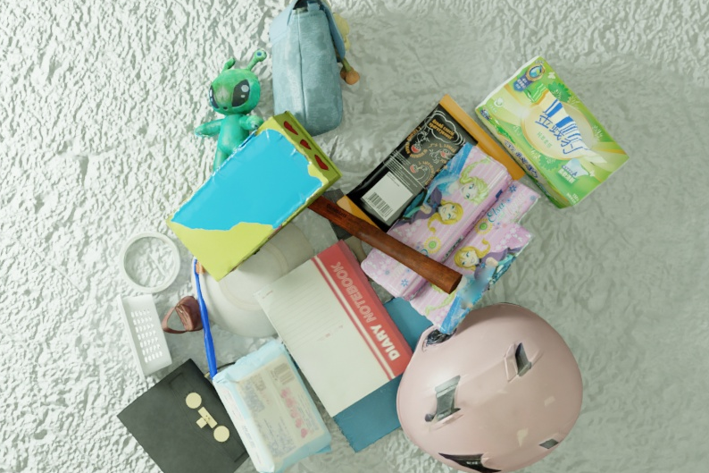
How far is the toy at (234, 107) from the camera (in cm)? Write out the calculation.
Opposite edges: (258, 49), (215, 170)
Physical span across the line of sight ≈ 18.5 cm
Span in pixels = sqrt((258 - 215)^2 + (170 - 49)^2) = 128 px
Focal length ≈ 820 px
Depth = focal length * physical span / span in pixels = 820 * 18.5 / 128 = 118.5 cm
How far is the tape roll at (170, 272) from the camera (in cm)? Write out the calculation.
Opposite edges: (150, 231), (150, 293)
Physical span across the line of sight ≈ 9.3 cm
Span in pixels = 293 - 231 = 62 px
Depth = focal length * physical span / span in pixels = 820 * 9.3 / 62 = 123.0 cm
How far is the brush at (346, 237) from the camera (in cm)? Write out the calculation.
Opposite edges: (343, 192), (358, 263)
Physical span across the line of sight ≈ 10.6 cm
Span in pixels = sqrt((358 - 343)^2 + (263 - 192)^2) = 73 px
Depth = focal length * physical span / span in pixels = 820 * 10.6 / 73 = 119.1 cm
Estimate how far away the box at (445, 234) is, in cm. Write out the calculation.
Opposite edges: (506, 168), (394, 297)
Physical span across the line of sight ≈ 23.2 cm
Span in pixels = sqrt((506 - 394)^2 + (297 - 168)^2) = 171 px
Depth = focal length * physical span / span in pixels = 820 * 23.2 / 171 = 111.3 cm
